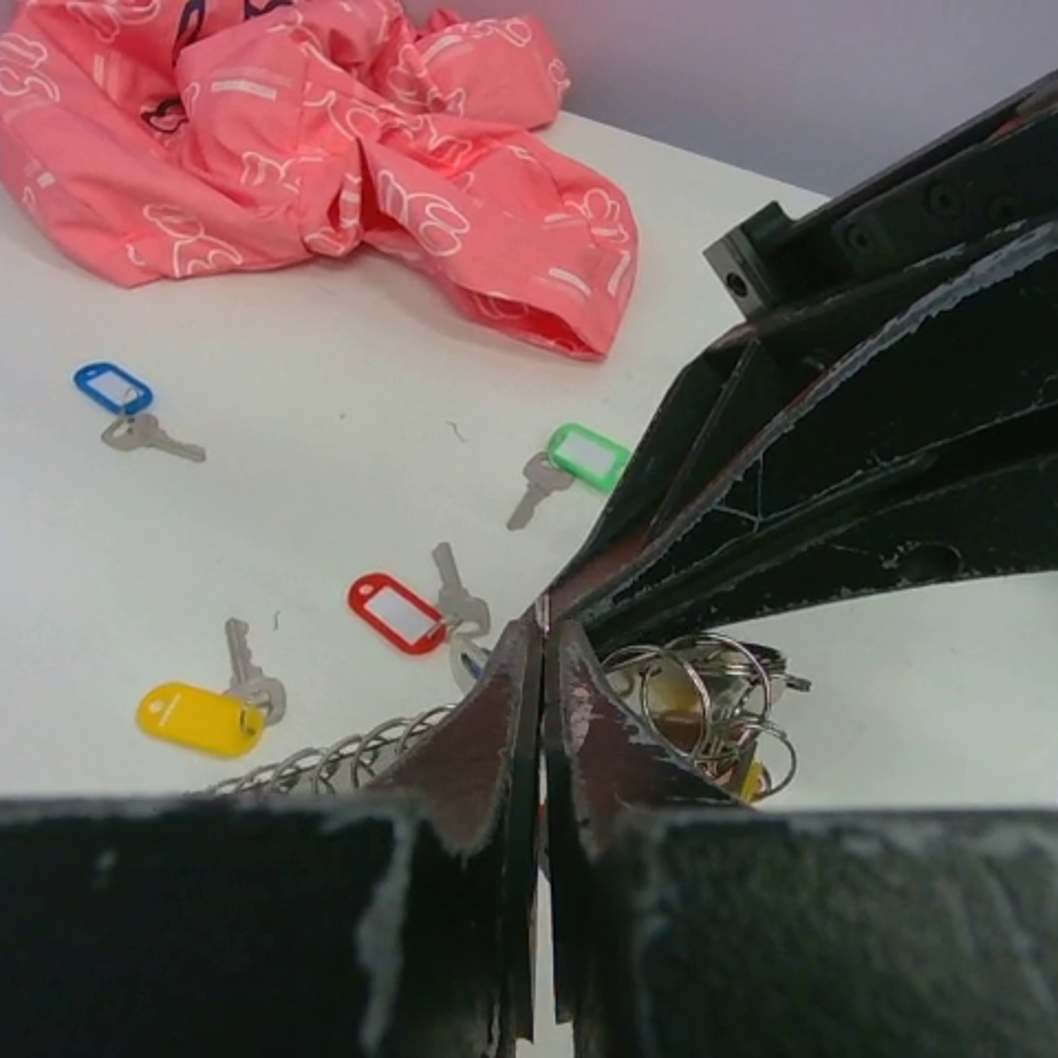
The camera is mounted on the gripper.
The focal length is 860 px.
If a laser pointer held at the blue-tagged key at <106, 384> put its dot on the red tag at <404, 618>, in which direction across the image was it shining, right or left?
A. right B. left
Answer:
A.
On a slide of this picture viewed from its printed side, which way from the red tag at <404, 618> is the yellow-tagged key at <195, 717>, right or left?
A. left B. right
Answer:
A.
If every pixel's x is replaced by the image width minus x, which side of the blue-tagged key at <106, 384> does the green-tagged key at <585, 452> land on, left or right?
A. right B. left
Answer:
B.
Which is nearer the left edge of the frame, the green-tagged key at <585, 452> or the yellow-tagged key at <195, 717>?
A. the green-tagged key B. the yellow-tagged key
Answer:
B.
